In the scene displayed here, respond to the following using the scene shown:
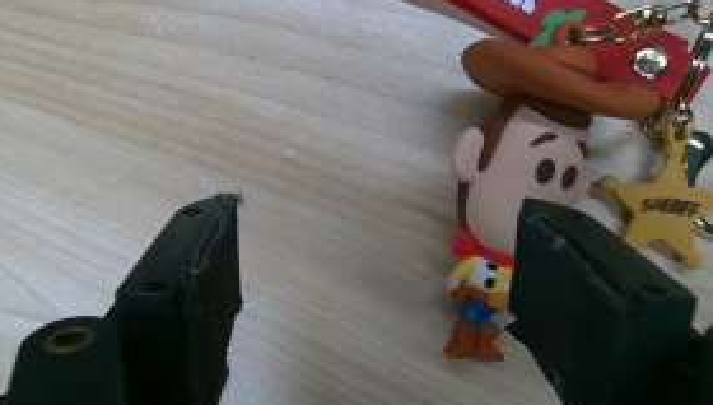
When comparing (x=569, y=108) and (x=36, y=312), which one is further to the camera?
(x=36, y=312)

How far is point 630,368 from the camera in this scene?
0.071 m

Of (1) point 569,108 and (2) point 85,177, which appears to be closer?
(1) point 569,108

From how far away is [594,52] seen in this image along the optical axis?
128mm

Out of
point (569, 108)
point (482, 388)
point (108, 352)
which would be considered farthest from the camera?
point (482, 388)

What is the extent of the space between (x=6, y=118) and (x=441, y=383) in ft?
0.436

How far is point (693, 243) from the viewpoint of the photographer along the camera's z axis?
0.134m

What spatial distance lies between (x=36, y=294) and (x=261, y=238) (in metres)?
0.062

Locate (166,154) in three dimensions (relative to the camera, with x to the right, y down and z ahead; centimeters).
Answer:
(-4.9, -1.2, 14.2)

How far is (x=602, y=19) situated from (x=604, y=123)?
0.083 feet

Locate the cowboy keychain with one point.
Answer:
[515,205]

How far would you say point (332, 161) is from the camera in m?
0.140

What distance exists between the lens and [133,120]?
142mm

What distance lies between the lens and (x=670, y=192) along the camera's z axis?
133 mm

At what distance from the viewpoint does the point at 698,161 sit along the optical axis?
0.136 meters

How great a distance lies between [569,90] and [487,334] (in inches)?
2.28

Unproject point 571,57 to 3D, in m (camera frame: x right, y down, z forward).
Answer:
(0.045, -0.031, 0.120)

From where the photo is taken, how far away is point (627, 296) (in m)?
0.071
